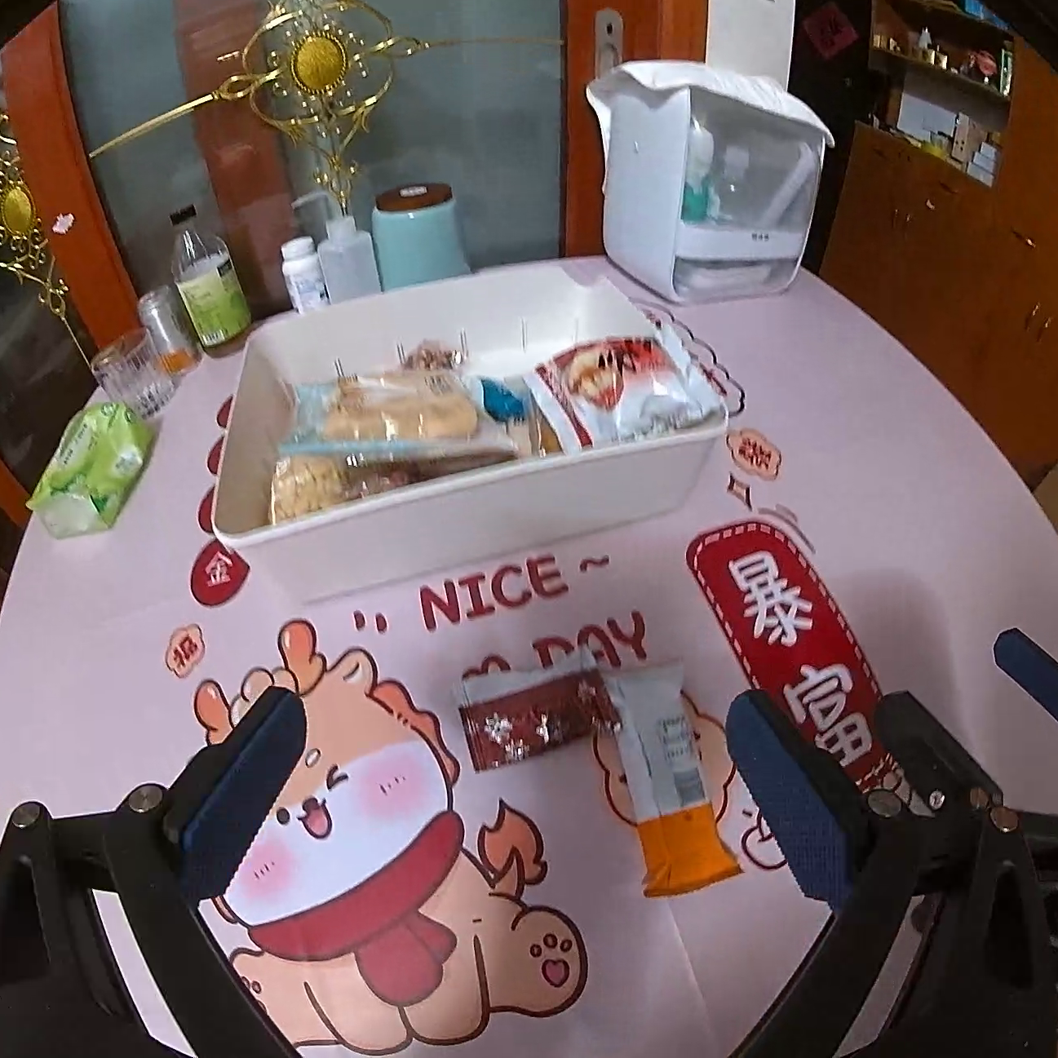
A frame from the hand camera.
Seen from the camera, in which direction would pushing the green tissue pack sideways never bring it nearer to the teal canister: right or left? Left
Scanning this photo from top to bottom, which of the grey-and-orange bar or the green tissue pack do you reach last? The grey-and-orange bar
Suppose wrapping paper unrolled sideways across the frame reached the green tissue pack first and the grey-and-orange bar second. Which edge, right or left, did it start at? Left
To correct an aim that landed on the teal canister when the grey-and-orange bar was the target, which way in the image should it move, right or left? Right
Sliding a ruler held flat across the picture from its top edge downward, which of the grey-and-orange bar or the teal canister does the ruler reach first? The teal canister
